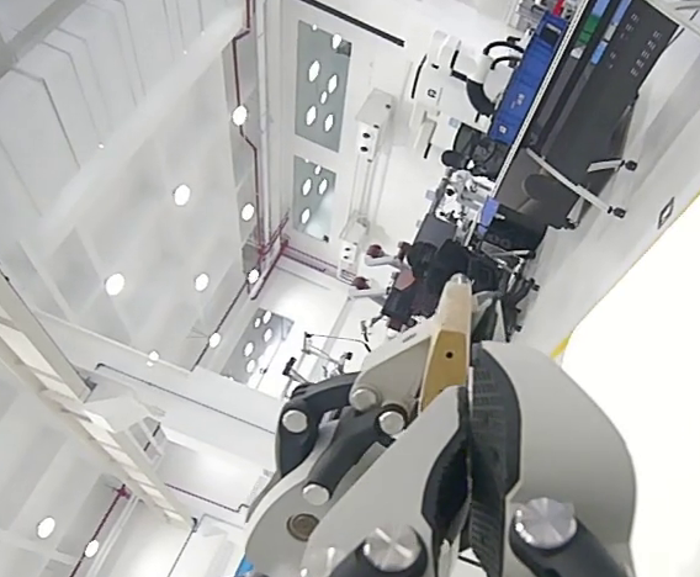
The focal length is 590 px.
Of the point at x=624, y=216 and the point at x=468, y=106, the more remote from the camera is the point at x=468, y=106.
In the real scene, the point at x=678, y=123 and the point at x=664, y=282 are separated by 286 cm, point to point.
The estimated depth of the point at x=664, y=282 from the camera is 49 cm.
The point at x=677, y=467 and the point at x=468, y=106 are 437 cm apart.
